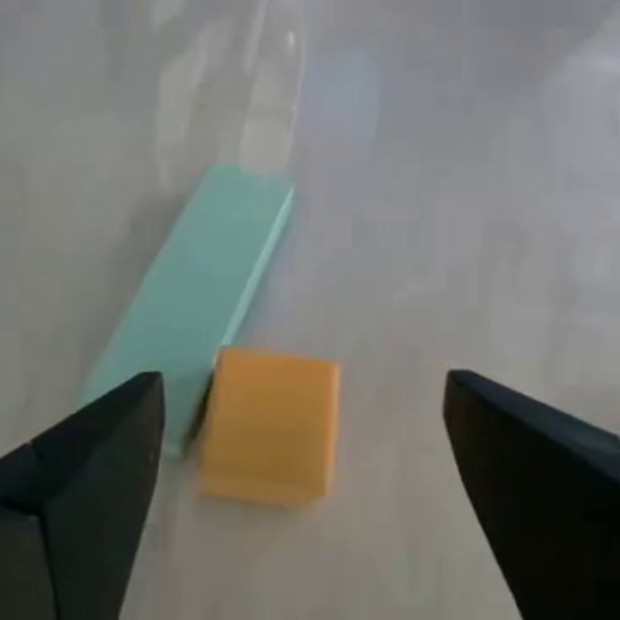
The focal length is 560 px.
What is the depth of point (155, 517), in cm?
14.0
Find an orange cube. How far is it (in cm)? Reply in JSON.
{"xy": [269, 424], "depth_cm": 12.3}
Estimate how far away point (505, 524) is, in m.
0.088
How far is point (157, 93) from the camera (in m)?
0.209
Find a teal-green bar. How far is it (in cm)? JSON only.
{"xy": [195, 297], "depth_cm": 15.2}
